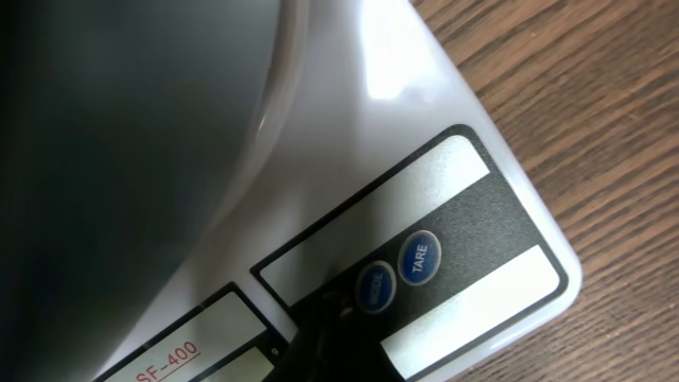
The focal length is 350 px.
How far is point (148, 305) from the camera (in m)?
0.097
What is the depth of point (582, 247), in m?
0.106
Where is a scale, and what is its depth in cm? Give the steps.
Pixel: (389, 215)
Endpoints: (248, 188), (514, 341)
Apparent size = √((514 − 248)² + (341 − 188)²) = 307 px
Physical size ≈ 8.6 cm
Depth = focal length × physical size ÷ apparent size = 350 × 8.6 ÷ 307 = 9.8 cm
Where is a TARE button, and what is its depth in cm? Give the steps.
Pixel: (420, 249)
Endpoints: (399, 257), (440, 257)
Apparent size = 440 − 399 = 41 px
Physical size ≈ 1.1 cm
Depth = focal length × physical size ÷ apparent size = 350 × 1.1 ÷ 41 = 9.4 cm
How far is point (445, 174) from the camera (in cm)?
8.6
